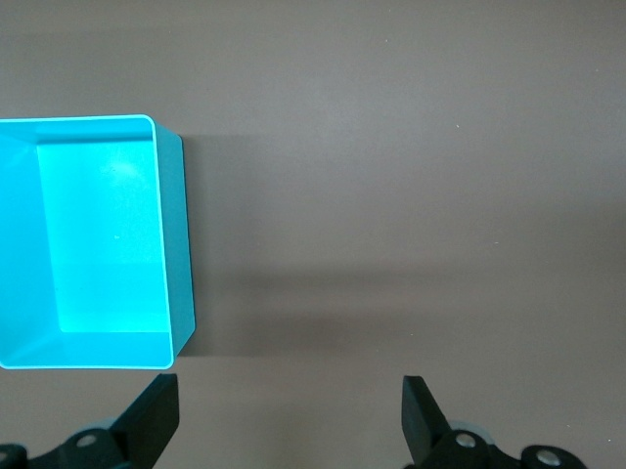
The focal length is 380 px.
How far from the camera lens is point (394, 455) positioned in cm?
60.1

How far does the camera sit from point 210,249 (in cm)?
56.5

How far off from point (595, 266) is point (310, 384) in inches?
17.83

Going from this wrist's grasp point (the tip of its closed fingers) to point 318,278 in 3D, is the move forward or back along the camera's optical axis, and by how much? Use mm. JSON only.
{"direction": "forward", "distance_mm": 399}

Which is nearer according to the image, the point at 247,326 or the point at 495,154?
the point at 495,154

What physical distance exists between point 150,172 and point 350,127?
0.977 feet

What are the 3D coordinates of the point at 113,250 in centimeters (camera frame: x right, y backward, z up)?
(-30.7, -57.3, -1.8)

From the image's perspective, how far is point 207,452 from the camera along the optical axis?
0.618m

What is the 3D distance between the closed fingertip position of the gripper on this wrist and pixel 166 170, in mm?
393

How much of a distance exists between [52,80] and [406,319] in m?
0.621

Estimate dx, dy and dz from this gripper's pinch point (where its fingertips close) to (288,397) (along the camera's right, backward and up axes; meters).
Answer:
(-0.034, -0.431, -0.188)

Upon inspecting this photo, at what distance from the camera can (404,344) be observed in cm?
57.2

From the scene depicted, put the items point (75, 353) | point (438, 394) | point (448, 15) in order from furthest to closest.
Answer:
point (438, 394) → point (75, 353) → point (448, 15)

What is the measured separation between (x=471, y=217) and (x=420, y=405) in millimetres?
462

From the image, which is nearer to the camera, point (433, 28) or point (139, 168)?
point (433, 28)

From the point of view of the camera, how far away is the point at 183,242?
538 millimetres

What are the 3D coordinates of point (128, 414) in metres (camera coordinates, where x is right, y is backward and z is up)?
(-0.059, -0.117, -0.055)

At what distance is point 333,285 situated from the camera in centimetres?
56.4

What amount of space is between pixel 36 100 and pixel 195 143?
0.791 feet

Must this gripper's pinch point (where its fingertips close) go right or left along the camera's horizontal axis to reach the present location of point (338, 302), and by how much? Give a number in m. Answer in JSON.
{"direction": "right", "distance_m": 0.044}

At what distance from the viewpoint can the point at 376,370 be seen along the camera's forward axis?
580 mm

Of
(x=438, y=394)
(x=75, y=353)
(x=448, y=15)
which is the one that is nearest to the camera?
(x=448, y=15)

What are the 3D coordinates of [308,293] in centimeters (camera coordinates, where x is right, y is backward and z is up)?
(-1.1, -56.8, -8.2)

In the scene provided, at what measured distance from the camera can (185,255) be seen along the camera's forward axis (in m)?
0.542

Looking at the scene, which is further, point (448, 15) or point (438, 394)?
point (438, 394)

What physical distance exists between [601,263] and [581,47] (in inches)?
11.68

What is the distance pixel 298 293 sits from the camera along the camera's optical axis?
568 millimetres
